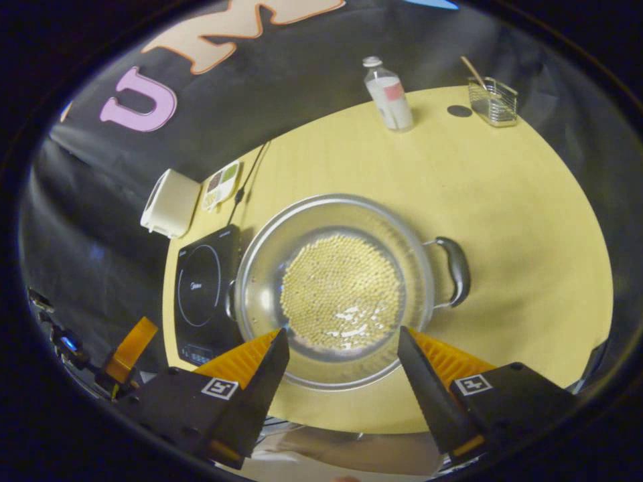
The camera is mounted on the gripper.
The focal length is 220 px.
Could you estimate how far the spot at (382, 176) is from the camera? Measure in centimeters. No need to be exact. 34cm or so.
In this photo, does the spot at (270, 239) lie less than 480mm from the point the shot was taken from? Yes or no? Yes
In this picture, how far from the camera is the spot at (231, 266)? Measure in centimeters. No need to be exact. Estimated at 38cm.
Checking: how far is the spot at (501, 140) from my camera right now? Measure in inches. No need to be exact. 10in.
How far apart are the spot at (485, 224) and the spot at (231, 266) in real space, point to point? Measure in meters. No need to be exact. Close to 0.44m.
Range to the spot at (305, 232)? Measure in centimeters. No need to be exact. I'd say 34cm.
